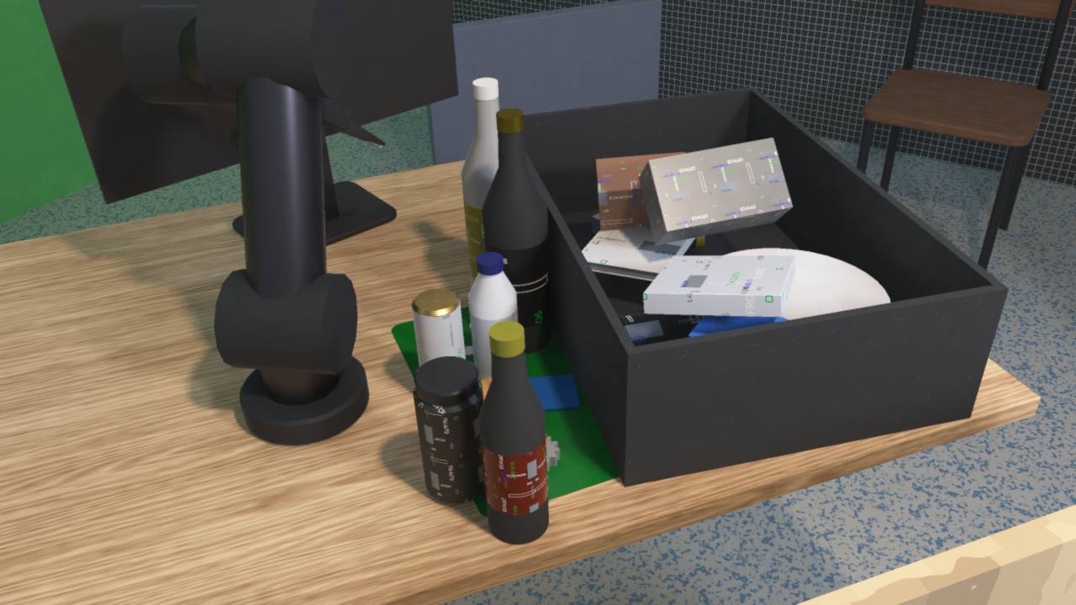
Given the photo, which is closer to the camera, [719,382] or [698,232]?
[719,382]

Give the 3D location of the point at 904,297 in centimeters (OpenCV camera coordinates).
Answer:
(43.3, -0.6, 107.9)

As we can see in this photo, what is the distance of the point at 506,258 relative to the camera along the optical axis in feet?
3.472

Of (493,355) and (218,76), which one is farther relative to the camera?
(218,76)

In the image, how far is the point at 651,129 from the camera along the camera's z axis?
1390mm

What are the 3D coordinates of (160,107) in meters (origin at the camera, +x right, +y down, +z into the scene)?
(-0.502, -0.260, 1.214)

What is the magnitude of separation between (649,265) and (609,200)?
10.8 centimetres

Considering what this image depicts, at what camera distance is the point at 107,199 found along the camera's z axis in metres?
1.219

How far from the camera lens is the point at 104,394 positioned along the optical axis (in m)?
1.095

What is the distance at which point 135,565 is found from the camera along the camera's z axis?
2.864 feet

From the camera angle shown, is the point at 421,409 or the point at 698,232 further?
the point at 698,232

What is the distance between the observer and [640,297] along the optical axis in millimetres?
1226

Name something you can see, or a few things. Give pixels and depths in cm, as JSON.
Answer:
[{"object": "box", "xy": [714, 191], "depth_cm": 112.1}, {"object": "bottle", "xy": [514, 443], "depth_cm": 80.6}]

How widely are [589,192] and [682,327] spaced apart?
44.0 cm

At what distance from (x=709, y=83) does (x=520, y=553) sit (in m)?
3.107

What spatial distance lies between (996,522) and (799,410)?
121.9 cm

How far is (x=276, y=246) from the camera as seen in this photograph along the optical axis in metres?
0.937

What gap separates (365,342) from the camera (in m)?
1.167
